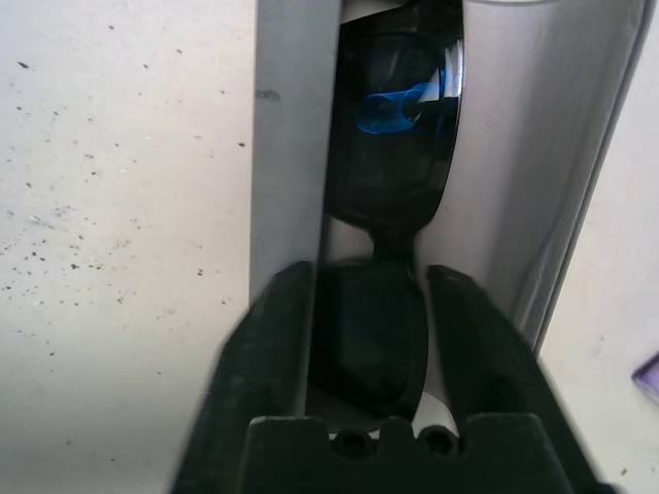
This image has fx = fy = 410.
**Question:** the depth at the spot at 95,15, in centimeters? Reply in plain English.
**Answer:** The range from the camera to the spot at 95,15 is 11.5 centimeters.

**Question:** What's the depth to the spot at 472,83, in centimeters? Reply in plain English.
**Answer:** The spot at 472,83 lies at roughly 13.0 centimeters from the camera.

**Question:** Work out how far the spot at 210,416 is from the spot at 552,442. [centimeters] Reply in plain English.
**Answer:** The distance separating the spot at 210,416 and the spot at 552,442 is roughly 5.5 centimeters.

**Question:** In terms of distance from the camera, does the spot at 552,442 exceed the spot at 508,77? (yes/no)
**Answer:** no

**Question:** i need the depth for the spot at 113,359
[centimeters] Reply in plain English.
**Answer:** The z-distance from the camera to the spot at 113,359 is 15.7 centimeters.

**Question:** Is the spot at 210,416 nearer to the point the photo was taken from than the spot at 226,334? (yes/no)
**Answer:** yes

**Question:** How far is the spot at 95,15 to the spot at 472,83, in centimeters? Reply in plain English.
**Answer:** As the crow flies, the spot at 95,15 to the spot at 472,83 is 11.4 centimeters.

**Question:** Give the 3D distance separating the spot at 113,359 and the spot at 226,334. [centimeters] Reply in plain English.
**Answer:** The estimated distance from the spot at 226,334 to the spot at 113,359 is 4.5 centimeters.

